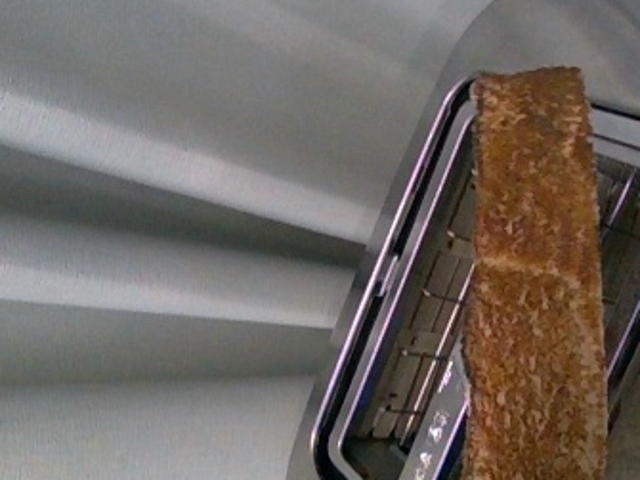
Tell me the distance from the camera to the bread located at <533, 287>. Roughly is fine.
Answer: 80 millimeters
Can you tell me whether pixel <291, 280> or pixel <493, 119> is closer to the camera?
Answer: Pixel <493, 119>
From where this photo was taken, how far away is pixel <291, 152>? Roughly is fine.
Answer: 360 millimeters
